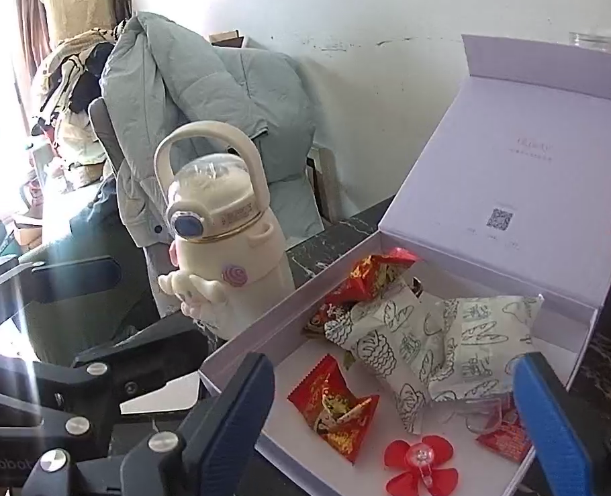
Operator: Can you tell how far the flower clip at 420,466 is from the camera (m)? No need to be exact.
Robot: 0.23 m.
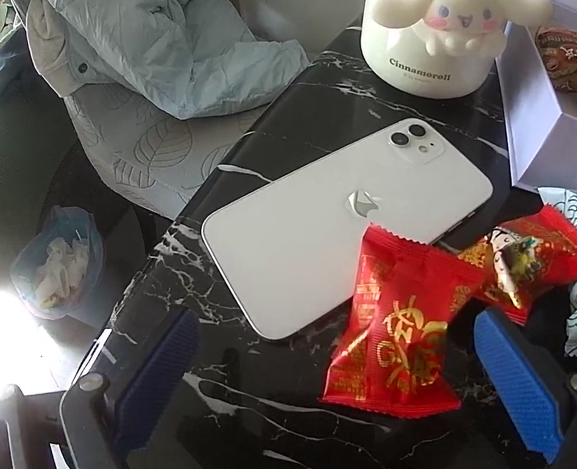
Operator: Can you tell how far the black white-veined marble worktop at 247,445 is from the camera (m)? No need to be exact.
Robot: 0.12 m.
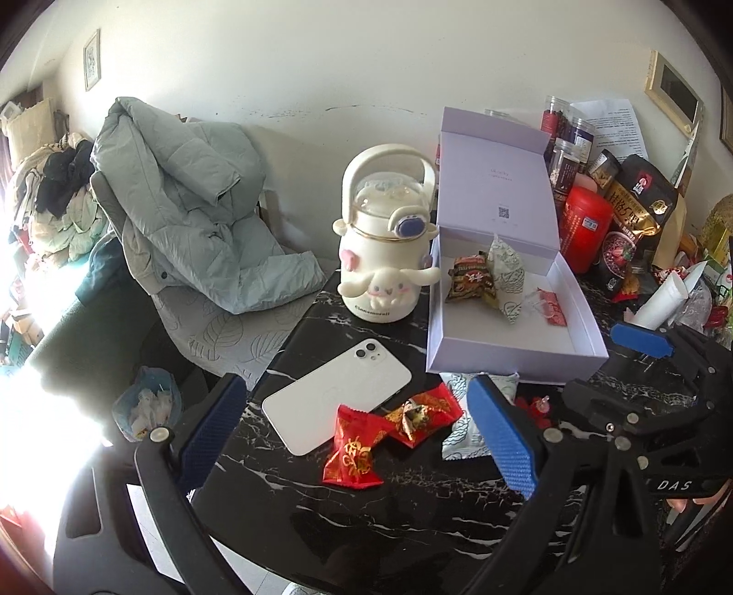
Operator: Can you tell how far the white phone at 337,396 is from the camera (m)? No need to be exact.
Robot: 0.26 m.
